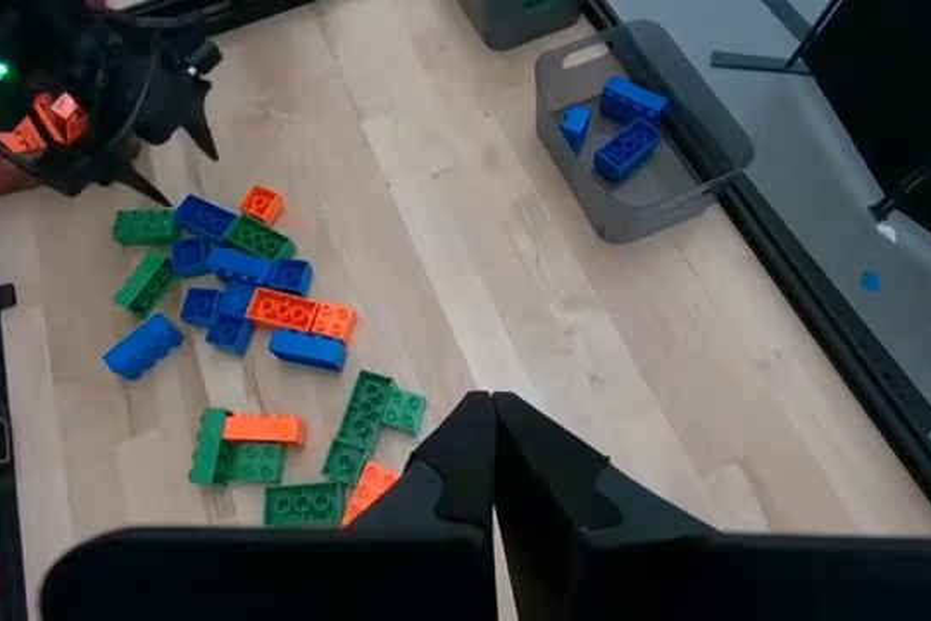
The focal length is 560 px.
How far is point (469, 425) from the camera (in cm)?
8.7
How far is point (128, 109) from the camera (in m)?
0.425
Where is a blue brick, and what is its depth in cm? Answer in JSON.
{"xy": [624, 152], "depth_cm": 56.0}
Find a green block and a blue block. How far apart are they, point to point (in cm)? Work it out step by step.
Green block: at (150, 278), depth ≈ 53.7 cm
Blue block: at (154, 337), depth ≈ 51.3 cm
Gap in the image plane ≈ 5.8 cm
Depth gap = 53.7 − 51.3 = 2.4 cm
Straight-line distance = √(gap in the image plane² + depth gap²) = √(5.8² + 2.4²) = 6.3 cm
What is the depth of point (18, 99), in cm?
36.7
